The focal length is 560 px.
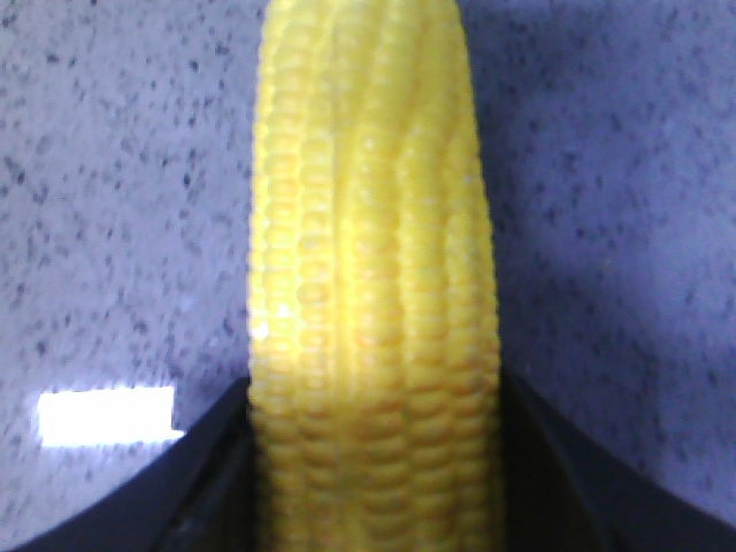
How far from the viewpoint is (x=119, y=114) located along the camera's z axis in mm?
140

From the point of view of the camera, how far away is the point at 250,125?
140mm

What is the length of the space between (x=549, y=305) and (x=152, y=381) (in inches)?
3.92

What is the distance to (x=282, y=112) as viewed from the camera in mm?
99

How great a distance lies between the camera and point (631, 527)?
0.063 metres

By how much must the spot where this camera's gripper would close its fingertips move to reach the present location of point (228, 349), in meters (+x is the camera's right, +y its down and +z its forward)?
(-0.037, -0.011, 0.023)

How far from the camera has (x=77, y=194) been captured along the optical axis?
0.140 meters

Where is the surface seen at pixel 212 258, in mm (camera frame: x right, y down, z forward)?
(-38, -1, 140)

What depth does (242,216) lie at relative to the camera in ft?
0.459

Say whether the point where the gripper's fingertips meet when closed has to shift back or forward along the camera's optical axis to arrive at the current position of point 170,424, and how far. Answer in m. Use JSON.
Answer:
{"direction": "forward", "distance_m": 0.023}

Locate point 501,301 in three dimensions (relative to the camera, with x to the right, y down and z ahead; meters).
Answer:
(0.034, 0.010, 0.140)

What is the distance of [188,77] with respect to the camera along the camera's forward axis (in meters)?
0.140

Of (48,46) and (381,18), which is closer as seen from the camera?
(381,18)

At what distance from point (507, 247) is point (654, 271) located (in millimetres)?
37

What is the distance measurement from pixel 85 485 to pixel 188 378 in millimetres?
36

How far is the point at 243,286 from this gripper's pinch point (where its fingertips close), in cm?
4.8

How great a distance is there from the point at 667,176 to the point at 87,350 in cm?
14.9

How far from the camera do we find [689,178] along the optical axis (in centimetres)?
14.1

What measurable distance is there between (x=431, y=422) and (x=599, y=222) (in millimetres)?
78

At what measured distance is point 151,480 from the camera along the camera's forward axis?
7.4cm

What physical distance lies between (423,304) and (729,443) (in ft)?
0.336

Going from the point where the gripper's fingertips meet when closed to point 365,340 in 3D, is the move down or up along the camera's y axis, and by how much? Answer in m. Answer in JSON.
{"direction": "up", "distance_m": 0.019}

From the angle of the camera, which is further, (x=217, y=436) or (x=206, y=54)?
(x=206, y=54)

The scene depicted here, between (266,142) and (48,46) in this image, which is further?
(48,46)

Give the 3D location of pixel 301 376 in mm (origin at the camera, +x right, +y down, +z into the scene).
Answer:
(-10, 18, 91)
